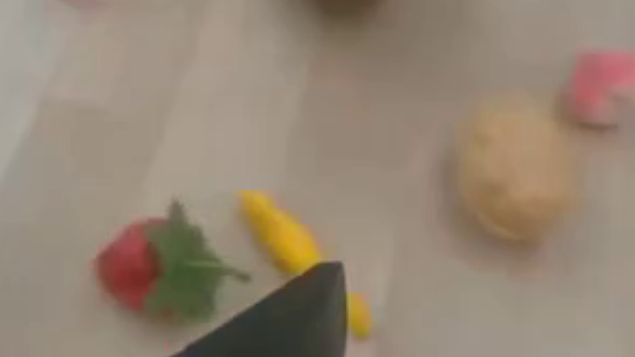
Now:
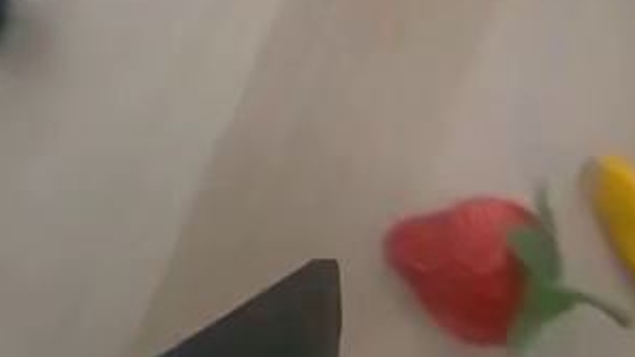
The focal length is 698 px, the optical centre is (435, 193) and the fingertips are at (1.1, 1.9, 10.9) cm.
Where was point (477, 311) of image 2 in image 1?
[133, 286]
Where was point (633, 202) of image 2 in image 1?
[263, 213]
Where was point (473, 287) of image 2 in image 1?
[130, 272]
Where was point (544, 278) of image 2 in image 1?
[176, 258]
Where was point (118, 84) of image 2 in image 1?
out of view
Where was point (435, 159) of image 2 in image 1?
[129, 210]
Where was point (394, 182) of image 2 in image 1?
[100, 229]
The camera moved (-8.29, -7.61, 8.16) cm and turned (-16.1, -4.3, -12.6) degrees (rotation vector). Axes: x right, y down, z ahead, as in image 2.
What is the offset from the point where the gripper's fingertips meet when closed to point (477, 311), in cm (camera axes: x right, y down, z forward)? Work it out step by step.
Match in image 1: (133, 286)
Lens distortion: small
Corrected for the turn = (133, 286) rotated by (16.1, 4.3, 12.6) degrees = (198, 28)
Shift in y = 28 - 311 = -283 px
Pixels from centre = 28 - 193 = -165 px
Depth = (focal length · move down - pixels from centre · move ahead) / shift = (698 · (-7.61) - (-165) · 8.16) / (-283) = (-5311.78 - (-1346.4)) / (-283) = -3965.38 / (-283) = 14.0 cm
Right of the camera = (x - centre x) · depth / focal length = (477 - 435) · 14.0 / 698 = 0.8 cm
Down from the camera = (y - centre y) · depth / focal length = (311 - 193) · 14.0 / 698 = 2.4 cm
From the fingertips = (right, down, depth) - fingertips = (0.8, 2.4, 14.0) - (1.1, 1.9, 10.9) = (-0.3, 0.5, 3.1) cm
Between the fingers? no
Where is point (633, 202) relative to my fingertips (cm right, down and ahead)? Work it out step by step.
Match in image 1: (263, 213)
Lens distortion: small
Corrected for the turn = (263, 213) rotated by (16.1, 4.3, 12.6) degrees = (334, -18)
Shift in x = 334 - 633 = -299 px
Pixels from centre = 334 - 435 = -101 px
Depth = (focal length · move right - pixels from centre · move ahead) / shift = (698 · (-8.29) - (-101) · 8.16) / (-299) = (-5786.42 - (-824.16)) / (-299) = -4962.26 / (-299) = 16.6 cm
Right of the camera = (x - centre x) · depth / focal length = (633 - 435) · 16.6 / 698 = 4.7 cm
Down from the camera = (y - centre y) · depth / focal length = (202 - 193) · 16.6 / 698 = 0.2 cm
From the fingertips = (right, down, depth) - fingertips = (4.7, 0.2, 16.6) - (1.1, 1.9, 10.9) = (3.6, -1.7, 5.7) cm
Between the fingers? no
